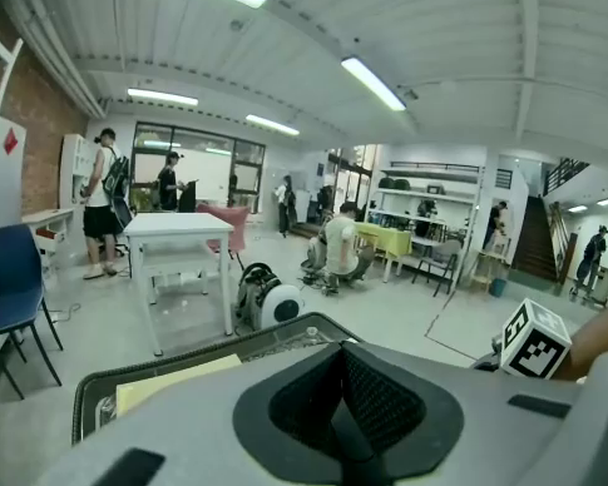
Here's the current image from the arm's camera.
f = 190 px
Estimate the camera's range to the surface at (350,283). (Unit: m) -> 2.36 metres
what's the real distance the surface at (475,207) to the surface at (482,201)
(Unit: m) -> 0.50 metres
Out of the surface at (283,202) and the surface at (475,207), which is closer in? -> the surface at (475,207)
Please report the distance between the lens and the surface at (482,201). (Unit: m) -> 2.27 metres
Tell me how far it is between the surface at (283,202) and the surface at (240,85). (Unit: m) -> 2.75 metres
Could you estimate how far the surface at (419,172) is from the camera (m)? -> 2.75 metres
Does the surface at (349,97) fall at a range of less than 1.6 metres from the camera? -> no
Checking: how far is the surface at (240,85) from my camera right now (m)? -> 2.71 metres
